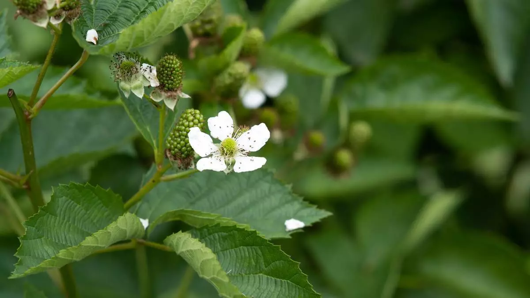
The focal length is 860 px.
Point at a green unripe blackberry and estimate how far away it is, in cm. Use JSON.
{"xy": [181, 133], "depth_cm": 30.3}
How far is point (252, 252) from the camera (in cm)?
29.7
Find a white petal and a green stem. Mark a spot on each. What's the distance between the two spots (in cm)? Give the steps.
White petal: at (254, 138), depth ≈ 31.7 cm
Green stem: at (27, 151), depth ≈ 30.2 cm
Difference across the image ≈ 8.0 cm
Depth difference = 31.7 - 30.2 = 1.5 cm
Total distance = sqrt(difference across the image^2 + depth difference^2) = sqrt(8.0^2 + 1.5^2) = 8.1 cm
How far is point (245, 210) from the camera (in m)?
0.332
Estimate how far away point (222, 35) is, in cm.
39.0
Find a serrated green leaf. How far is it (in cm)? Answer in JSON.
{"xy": [233, 200], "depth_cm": 33.4}
